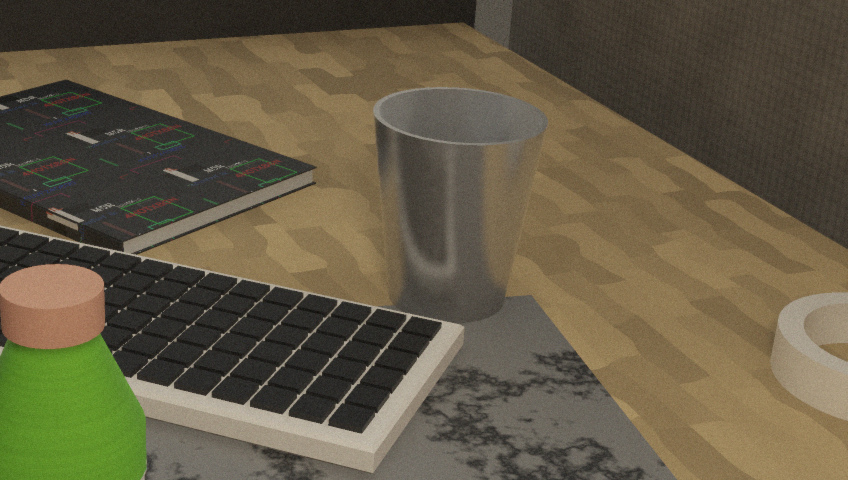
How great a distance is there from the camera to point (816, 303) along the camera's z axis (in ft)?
2.455

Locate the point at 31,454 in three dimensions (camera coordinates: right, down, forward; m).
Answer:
(-0.114, 0.063, 0.412)

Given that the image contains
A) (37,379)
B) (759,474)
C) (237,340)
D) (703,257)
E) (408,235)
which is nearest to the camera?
(37,379)

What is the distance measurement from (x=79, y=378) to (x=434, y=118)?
0.394 m

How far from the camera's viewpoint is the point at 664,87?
44.87 inches

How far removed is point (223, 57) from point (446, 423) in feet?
1.905

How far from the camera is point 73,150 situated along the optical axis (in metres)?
0.914

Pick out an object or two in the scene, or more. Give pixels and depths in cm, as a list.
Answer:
- cup [454,196]: 71.2 cm

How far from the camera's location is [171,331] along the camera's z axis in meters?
0.688

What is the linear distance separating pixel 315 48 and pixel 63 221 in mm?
428

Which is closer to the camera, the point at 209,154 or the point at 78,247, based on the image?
the point at 78,247

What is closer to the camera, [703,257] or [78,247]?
[78,247]

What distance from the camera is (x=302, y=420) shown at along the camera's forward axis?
626mm

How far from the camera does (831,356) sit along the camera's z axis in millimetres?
694

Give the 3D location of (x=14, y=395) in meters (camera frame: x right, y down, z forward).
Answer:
(-0.120, 0.045, 0.414)

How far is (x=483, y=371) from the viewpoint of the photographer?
0.706m

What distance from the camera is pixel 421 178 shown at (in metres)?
0.711

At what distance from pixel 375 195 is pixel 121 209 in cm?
16.6
